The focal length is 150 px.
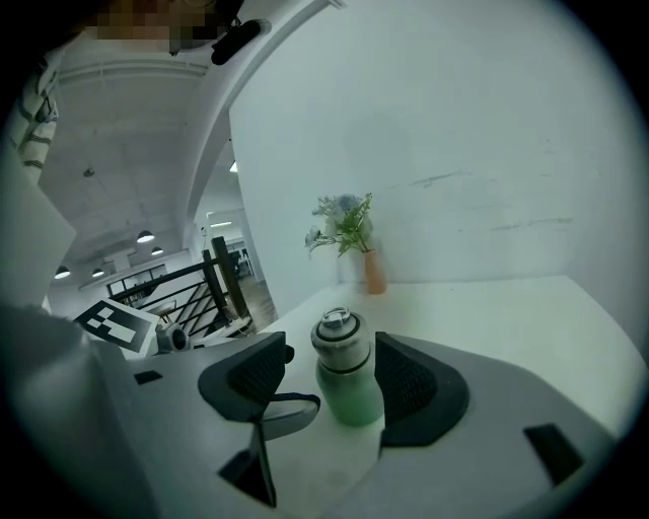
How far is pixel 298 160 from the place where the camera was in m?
0.561

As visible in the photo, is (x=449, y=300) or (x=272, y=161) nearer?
(x=449, y=300)

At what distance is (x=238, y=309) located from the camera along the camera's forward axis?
1966 millimetres

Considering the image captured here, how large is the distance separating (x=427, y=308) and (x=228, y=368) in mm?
382

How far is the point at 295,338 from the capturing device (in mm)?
336

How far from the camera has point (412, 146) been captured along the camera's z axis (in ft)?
1.063

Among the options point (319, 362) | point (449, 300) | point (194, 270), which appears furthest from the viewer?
point (194, 270)

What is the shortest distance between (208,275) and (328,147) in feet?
7.039

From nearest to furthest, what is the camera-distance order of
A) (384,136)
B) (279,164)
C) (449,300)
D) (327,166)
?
(449,300), (384,136), (327,166), (279,164)

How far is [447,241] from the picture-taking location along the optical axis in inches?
13.64

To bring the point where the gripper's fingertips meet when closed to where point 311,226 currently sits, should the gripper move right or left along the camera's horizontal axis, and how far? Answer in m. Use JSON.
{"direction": "left", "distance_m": 0.048}

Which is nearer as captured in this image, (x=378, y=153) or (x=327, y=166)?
(x=378, y=153)

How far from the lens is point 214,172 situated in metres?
2.886

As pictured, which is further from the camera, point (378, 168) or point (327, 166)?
point (327, 166)

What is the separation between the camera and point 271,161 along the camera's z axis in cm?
66.2

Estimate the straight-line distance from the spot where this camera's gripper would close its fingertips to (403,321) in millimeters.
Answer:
271

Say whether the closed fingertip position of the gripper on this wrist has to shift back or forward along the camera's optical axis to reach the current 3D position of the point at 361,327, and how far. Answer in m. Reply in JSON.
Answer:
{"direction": "forward", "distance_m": 0.022}

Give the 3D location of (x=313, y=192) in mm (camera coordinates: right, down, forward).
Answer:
(-44, -265, 565)

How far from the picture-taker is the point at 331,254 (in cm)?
60.4

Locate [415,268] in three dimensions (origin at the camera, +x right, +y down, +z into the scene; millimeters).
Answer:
(271, 24, 422)

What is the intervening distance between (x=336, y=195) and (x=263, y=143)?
21.82 inches

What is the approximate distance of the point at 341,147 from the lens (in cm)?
44.2

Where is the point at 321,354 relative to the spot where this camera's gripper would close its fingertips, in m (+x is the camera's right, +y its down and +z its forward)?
(0.004, 0.028, 0.012)

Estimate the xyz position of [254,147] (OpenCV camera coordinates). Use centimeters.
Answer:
(-40.9, -64.9, 71.7)

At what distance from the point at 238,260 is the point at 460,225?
17.203 feet

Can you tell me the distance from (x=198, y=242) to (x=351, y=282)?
4.797 meters

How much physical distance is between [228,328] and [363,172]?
2.310m
